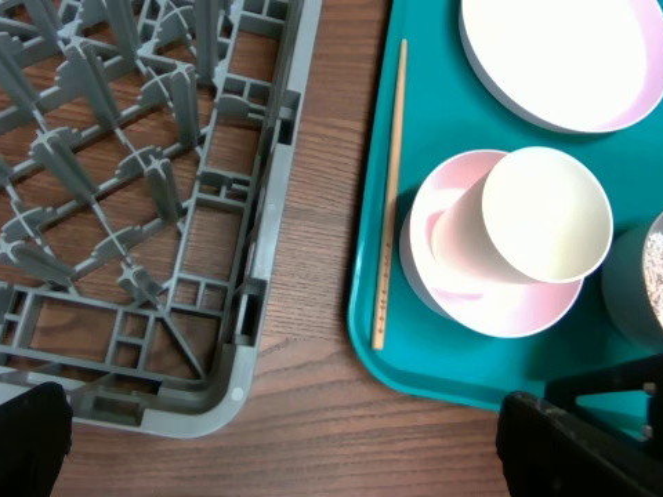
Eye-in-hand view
### is the white cup thinner than 10 cm across
Reply YES or NO.
YES

### Along the viewing direction, how far away is the white cup?
That's 23.5 cm.

### Tell me: the pink bowl near 507,311 or the tray near 658,160, which is nearer the camera?
Looks like the pink bowl.

